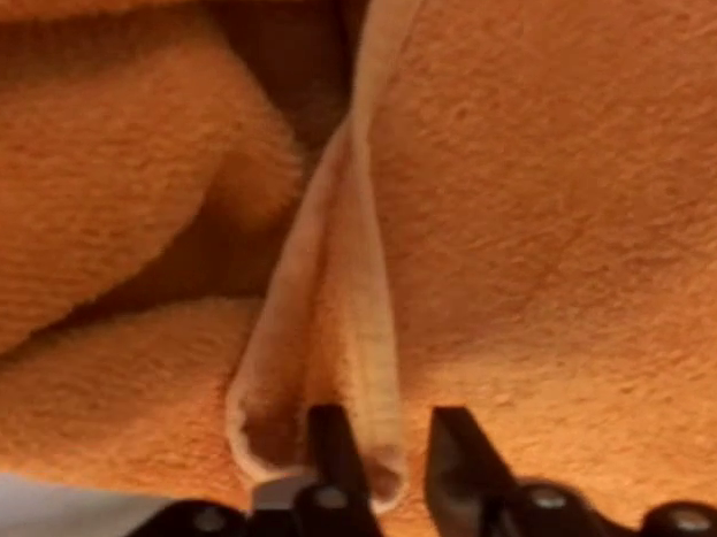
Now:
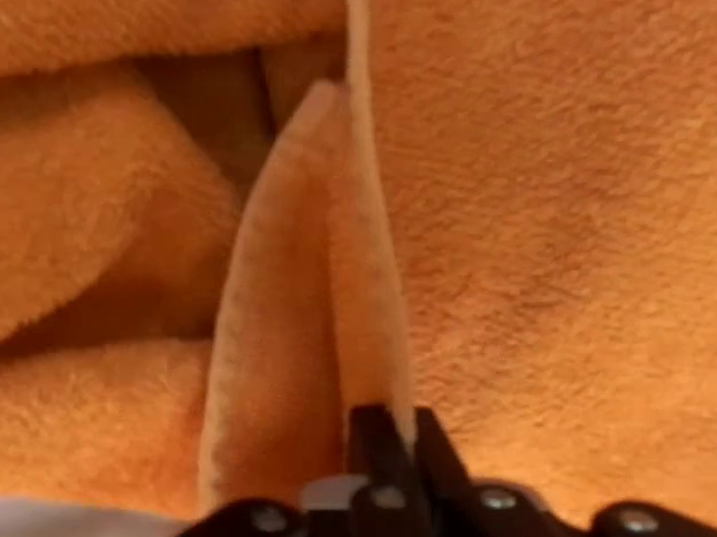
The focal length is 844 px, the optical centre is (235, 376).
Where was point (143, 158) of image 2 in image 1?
[216, 118]
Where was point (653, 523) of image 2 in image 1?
on the gripper
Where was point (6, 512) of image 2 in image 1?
[46, 503]
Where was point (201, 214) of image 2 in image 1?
[276, 184]
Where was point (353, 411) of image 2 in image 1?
moved
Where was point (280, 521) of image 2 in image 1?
on the gripper
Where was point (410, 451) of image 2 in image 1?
moved
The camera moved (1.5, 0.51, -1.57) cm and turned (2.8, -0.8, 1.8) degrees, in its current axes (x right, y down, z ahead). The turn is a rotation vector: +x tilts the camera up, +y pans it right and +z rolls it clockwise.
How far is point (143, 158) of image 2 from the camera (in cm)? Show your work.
In image 1: (216, 118)
Lens distortion: small
With the camera's turn undone = (216, 118) rotated by (-2.8, 0.8, -1.8) degrees = (221, 163)
Shift in x = 221 - 143 = 78 px
Pixels from centre = 221 - 235 = -14 px
Depth = (focal length × move right - pixels from centre × move ahead) / shift = (844 × 1.5 - (-14) × (-1.57)) / 78 = (1266 - 21.98) / 78 = 1244.02 / 78 = 15.9 cm
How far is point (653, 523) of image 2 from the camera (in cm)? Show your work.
In image 1: it moves with the camera, so can't triangulate
Depth ≈ 11.8 cm
